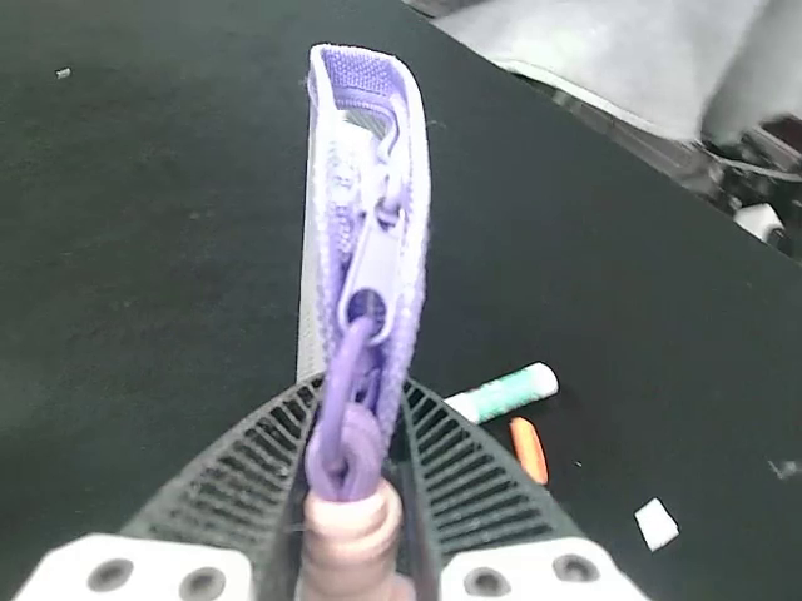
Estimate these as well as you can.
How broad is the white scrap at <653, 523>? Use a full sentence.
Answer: In reality, the white scrap at <653, 523> is 2.3 centimetres wide.
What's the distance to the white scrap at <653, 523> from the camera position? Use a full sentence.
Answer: In camera coordinates, the white scrap at <653, 523> has a depth of 35.9 centimetres.
